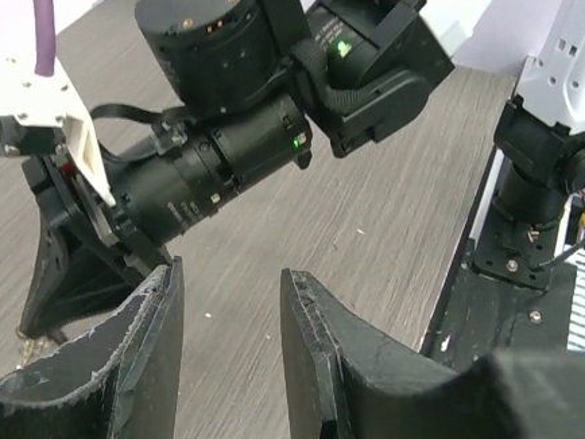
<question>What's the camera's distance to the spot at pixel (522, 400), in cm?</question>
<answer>Roughly 3.5 cm</answer>
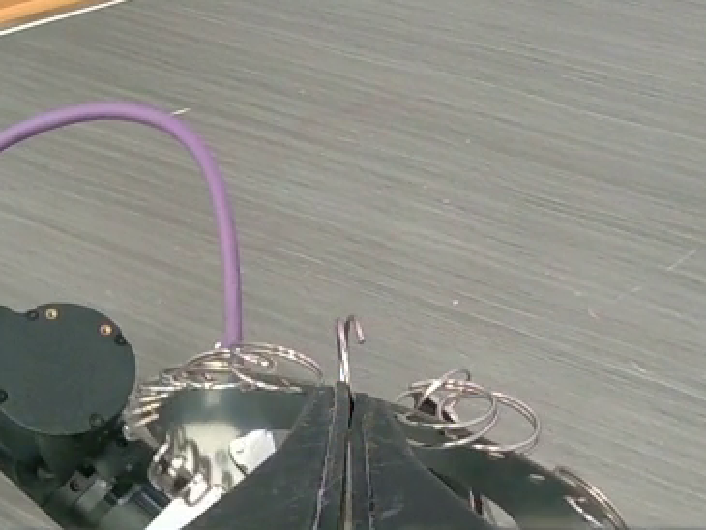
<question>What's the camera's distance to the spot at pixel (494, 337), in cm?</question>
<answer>Roughly 52.3 cm</answer>
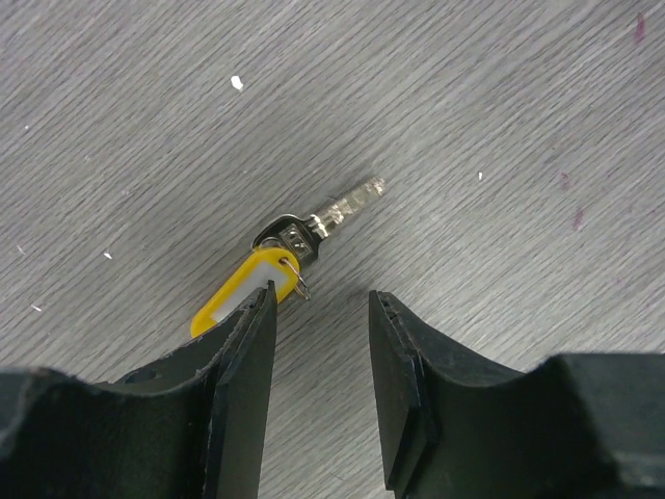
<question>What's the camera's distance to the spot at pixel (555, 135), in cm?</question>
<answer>Roughly 15.3 cm</answer>
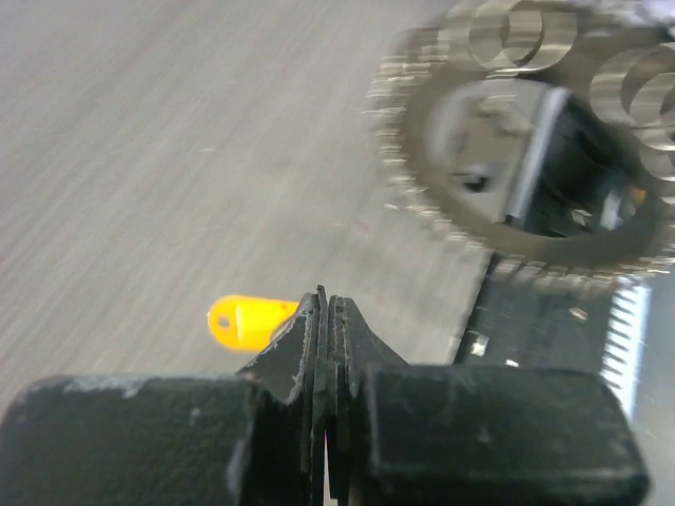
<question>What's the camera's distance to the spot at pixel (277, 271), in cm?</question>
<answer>Roughly 35.9 cm</answer>
